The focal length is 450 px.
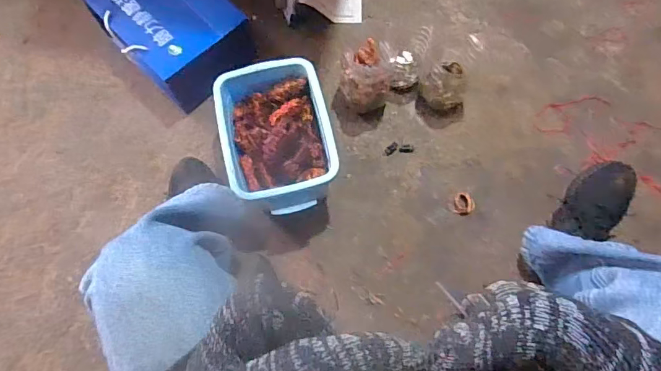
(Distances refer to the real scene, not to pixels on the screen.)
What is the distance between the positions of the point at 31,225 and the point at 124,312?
68.8 centimetres

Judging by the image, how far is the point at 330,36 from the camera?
1047 millimetres

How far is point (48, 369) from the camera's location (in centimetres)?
82.9

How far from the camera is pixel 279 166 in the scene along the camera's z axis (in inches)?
32.77

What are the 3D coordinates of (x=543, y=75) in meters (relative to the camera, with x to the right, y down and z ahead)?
(0.481, -0.250, 1.012)

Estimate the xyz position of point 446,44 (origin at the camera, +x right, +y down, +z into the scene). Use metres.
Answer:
(0.267, -0.324, 1.031)

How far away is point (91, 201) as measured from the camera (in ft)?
3.146

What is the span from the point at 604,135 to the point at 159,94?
98.1 cm

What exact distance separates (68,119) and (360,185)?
2.230 ft

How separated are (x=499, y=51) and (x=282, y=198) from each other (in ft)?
2.022

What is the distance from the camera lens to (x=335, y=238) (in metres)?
0.915

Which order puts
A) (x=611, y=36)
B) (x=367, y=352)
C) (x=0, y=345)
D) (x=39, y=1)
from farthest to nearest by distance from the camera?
1. (x=39, y=1)
2. (x=611, y=36)
3. (x=0, y=345)
4. (x=367, y=352)

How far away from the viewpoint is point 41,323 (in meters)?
0.857

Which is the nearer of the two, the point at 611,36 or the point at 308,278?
the point at 308,278

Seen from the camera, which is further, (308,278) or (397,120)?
(397,120)

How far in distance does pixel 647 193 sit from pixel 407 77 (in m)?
0.551

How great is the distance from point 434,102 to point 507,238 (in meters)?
0.319

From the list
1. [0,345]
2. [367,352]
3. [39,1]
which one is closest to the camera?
[367,352]

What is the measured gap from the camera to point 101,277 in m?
0.417

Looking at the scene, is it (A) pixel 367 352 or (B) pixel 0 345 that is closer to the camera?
(A) pixel 367 352

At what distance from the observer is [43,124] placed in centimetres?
101.5

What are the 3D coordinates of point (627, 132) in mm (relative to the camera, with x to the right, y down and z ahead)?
(644, -116, 971)

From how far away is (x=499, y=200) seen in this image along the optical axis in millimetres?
931
